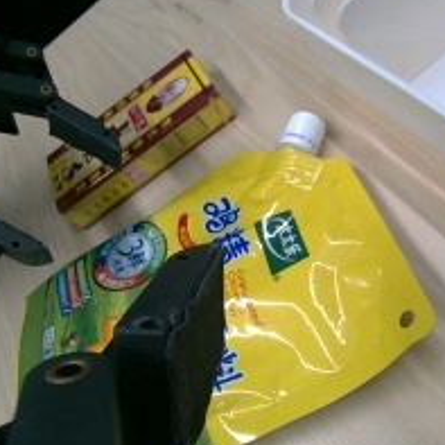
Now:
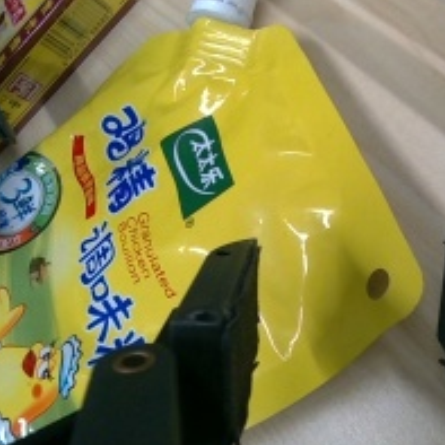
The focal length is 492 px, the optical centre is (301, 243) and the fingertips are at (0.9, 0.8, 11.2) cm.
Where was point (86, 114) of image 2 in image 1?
[192, 198]
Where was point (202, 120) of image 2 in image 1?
[284, 213]
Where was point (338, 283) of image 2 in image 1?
[379, 320]
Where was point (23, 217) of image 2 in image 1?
[136, 266]
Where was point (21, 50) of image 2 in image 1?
[140, 149]
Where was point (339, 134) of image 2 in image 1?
[382, 231]
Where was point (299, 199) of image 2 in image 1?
[353, 268]
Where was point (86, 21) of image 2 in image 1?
[190, 134]
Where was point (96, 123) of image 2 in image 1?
[198, 205]
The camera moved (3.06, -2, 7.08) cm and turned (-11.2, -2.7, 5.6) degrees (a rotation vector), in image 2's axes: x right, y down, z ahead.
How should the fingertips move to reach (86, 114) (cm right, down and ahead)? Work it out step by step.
Match in image 1: (192, 198)
Lens distortion: small
Corrected for the turn = (192, 198) rotated by (11.2, 2.7, -5.6) degrees = (204, 109)
Shift in x = 204 − 86 = 118 px
Pixels from centre = 204 − 301 = -97 px
Depth = (focal length × move right − pixels from centre × move ahead) ÷ shift = (492 × 3.06 − (-97) × 7.08) ÷ 118 = (1505.52 − (-686.76)) ÷ 118 = 2192.28 ÷ 118 = 18.6 cm
Right of the camera = (x − centre x) × depth ÷ focal length = (86 − 301) × 18.6 ÷ 492 = -8.1 cm
Down from the camera = (y − centre y) × depth ÷ focal length = (114 − 243) × 18.6 ÷ 492 = -4.9 cm
From the fingertips = (right, down, depth) − fingertips = (-8.1, -4.9, 18.6) − (0.9, 0.8, 11.2) = (-9.0, -5.7, 7.4) cm
Between the fingers? no
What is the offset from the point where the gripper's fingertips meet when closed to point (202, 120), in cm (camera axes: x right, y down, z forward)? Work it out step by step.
Match in image 1: (284, 213)
Lens distortion: small
Corrected for the turn = (284, 213) rotated by (11.2, 2.7, -5.6) degrees = (299, 115)
Shift in x = 299 − 202 = 97 px
Pixels from centre = 299 − 301 = -2 px
Depth = (focal length × move right − pixels from centre × move ahead) ÷ shift = (492 × 3.06 − (-2) × 7.08) ÷ 97 = (1505.52 − (-14.16)) ÷ 97 = 1519.68 ÷ 97 = 15.7 cm
Right of the camera = (x − centre x) × depth ÷ focal length = (202 − 301) × 15.7 ÷ 492 = -3.2 cm
Down from the camera = (y − centre y) × depth ÷ focal length = (120 − 243) × 15.7 ÷ 492 = -3.9 cm
From the fingertips = (right, down, depth) − fingertips = (-3.2, -3.9, 15.7) − (0.9, 0.8, 11.2) = (-4.1, -4.7, 4.5) cm
Between the fingers? no
